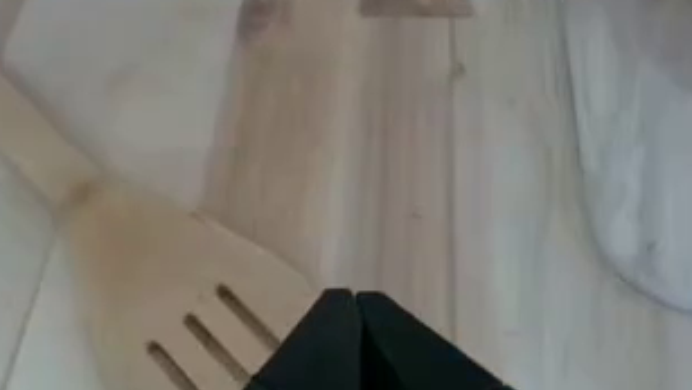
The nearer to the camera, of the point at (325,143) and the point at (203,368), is the point at (203,368).
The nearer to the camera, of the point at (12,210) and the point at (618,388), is the point at (618,388).
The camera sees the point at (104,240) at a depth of 218 millimeters.
